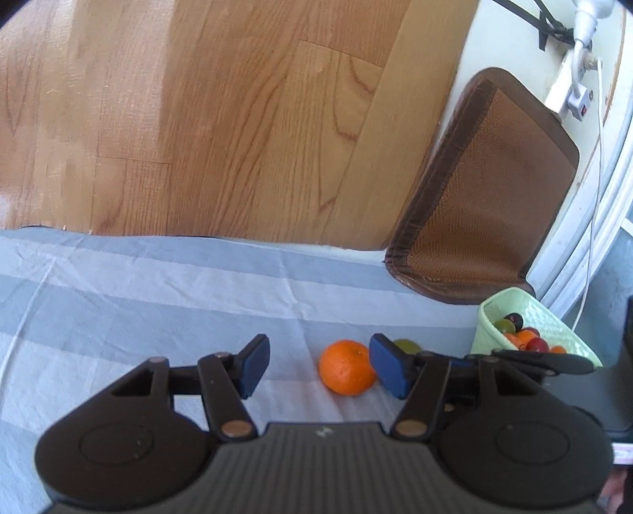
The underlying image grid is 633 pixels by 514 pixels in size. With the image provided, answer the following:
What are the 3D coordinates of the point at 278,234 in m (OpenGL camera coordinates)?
(-0.052, 0.043, -0.335)

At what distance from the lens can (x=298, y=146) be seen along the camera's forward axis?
278 millimetres

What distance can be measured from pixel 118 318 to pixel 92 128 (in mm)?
191

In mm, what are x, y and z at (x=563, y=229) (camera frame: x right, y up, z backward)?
(530, 93, -488)

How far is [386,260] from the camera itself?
38.6 cm

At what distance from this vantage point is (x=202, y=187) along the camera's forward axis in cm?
27.2

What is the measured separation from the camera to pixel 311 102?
252 mm

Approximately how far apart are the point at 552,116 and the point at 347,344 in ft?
1.453

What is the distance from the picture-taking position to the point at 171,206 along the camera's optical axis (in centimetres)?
27.0

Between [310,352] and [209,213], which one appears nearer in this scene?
[310,352]

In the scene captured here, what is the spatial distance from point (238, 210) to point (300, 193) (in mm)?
69

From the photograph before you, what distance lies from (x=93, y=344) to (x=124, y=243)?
134 mm

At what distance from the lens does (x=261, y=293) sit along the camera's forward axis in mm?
249

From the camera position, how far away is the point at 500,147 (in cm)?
31.0

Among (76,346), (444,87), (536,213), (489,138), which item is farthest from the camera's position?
(536,213)

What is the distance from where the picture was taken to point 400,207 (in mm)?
353

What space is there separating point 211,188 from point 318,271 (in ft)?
0.466

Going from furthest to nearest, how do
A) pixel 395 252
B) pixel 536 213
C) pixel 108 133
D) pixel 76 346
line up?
pixel 536 213, pixel 395 252, pixel 108 133, pixel 76 346

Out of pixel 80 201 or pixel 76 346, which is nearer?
pixel 76 346

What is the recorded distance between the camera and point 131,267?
21.6cm

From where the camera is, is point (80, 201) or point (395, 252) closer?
point (80, 201)

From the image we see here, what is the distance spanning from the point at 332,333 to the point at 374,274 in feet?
0.461

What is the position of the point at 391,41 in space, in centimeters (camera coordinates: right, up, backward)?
(6.9, 23.3, -22.4)
